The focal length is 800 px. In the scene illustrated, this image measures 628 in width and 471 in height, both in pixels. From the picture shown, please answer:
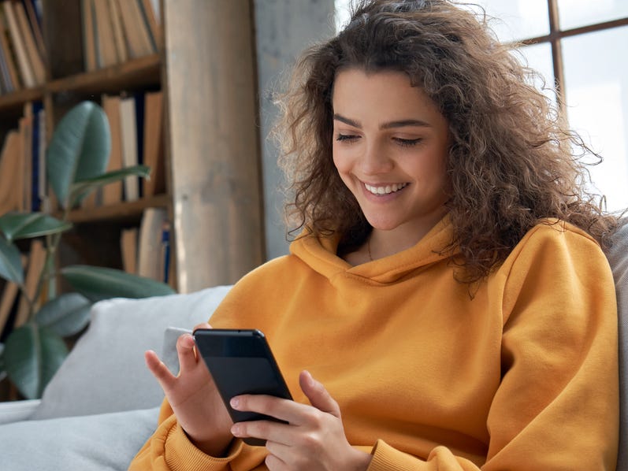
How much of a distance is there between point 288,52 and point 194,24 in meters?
0.29

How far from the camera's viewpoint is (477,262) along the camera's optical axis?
1088 millimetres

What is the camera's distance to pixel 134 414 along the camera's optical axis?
1.38 meters

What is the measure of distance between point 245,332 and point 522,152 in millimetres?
529

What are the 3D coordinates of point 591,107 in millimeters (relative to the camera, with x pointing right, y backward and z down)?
(681, -1957, -315)

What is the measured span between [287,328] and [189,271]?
1.13 meters

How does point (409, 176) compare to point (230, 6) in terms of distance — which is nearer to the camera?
point (409, 176)

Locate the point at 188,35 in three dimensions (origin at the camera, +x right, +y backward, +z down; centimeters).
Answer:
(-37, -234, -59)

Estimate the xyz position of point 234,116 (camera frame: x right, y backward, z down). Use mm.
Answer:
(-240, -2404, -360)

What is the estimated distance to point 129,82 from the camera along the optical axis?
2559 millimetres

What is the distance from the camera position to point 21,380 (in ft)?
7.11

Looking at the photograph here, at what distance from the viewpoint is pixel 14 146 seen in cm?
286

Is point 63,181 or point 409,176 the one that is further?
point 63,181

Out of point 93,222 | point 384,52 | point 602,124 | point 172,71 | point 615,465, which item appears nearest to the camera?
point 615,465

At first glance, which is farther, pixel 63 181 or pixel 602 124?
pixel 63 181

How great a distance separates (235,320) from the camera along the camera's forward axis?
1276mm

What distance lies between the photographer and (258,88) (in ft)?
7.86

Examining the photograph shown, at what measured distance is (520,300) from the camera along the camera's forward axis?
104 cm

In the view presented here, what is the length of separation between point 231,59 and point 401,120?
1399 mm

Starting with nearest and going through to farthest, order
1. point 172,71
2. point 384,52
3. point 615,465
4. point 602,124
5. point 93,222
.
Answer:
1. point 615,465
2. point 384,52
3. point 602,124
4. point 172,71
5. point 93,222

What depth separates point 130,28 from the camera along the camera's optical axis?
247 cm

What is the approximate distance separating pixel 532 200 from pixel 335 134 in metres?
0.31

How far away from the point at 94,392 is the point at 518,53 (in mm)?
1048
